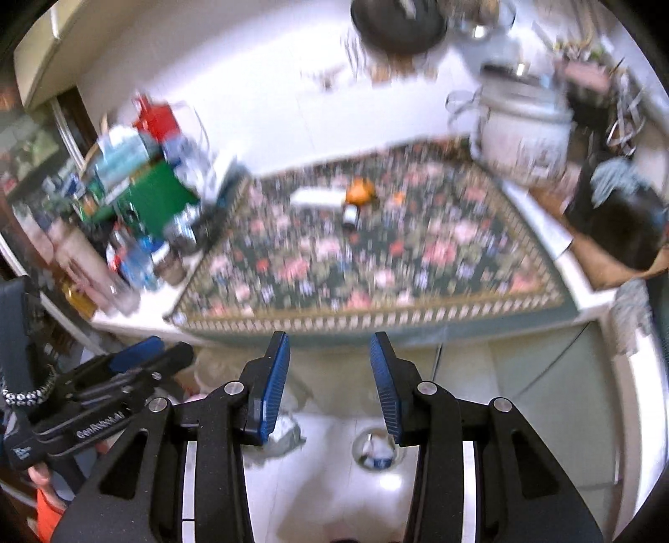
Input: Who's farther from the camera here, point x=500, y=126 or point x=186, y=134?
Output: Point x=186, y=134.
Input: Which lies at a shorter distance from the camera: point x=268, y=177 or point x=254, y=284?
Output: Point x=254, y=284.
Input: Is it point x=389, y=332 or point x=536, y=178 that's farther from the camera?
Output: Point x=536, y=178.
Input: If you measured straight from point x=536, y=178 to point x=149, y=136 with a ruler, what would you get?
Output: 41.0 inches.
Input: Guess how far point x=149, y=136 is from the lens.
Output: 22.0 inches.
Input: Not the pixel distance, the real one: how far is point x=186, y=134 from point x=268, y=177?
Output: 13.5 inches.
